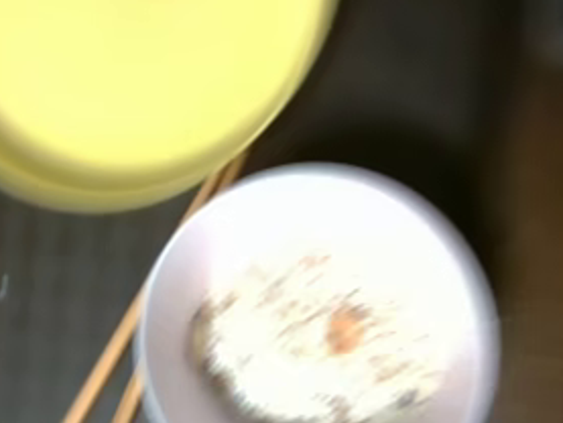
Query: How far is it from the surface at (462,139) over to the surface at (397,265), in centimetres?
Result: 5.8 cm
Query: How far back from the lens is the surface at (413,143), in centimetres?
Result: 26.2 cm
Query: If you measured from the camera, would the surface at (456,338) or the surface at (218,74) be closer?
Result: The surface at (456,338)
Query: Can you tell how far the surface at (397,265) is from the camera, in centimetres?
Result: 23.9 cm
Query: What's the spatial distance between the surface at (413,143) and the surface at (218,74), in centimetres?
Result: 8.4 cm
